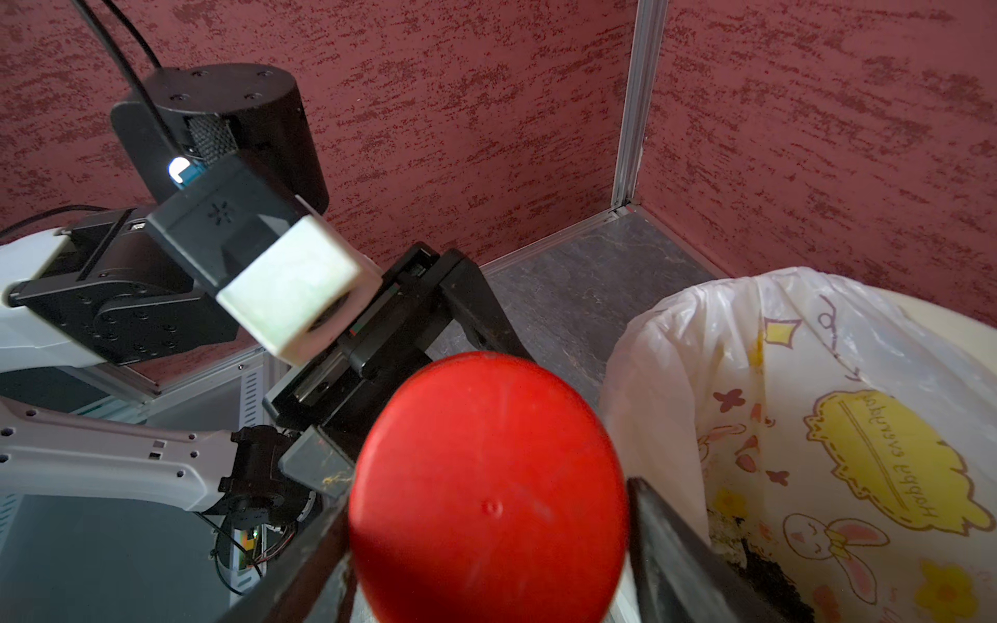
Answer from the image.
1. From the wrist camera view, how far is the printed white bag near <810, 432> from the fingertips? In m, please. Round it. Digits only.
0.28
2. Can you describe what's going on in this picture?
A round, shiny red object is held up close to the camera between two dark gripper fingers. Behind it on the left are black and white robot arm parts with cables, and on the right is a white plastic bag printed with cartoon rabbits, flowers and a yellow shape. Reddish textured walls and a dark grey floor surround everything.
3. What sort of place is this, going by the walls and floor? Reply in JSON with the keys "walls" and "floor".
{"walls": "reddish, textured panels with a metal strip at the corner", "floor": "dark grey, smooth-looking surface"}
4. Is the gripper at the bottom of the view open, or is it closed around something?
It looks closed around a round red object, with a dark finger on either side of it.
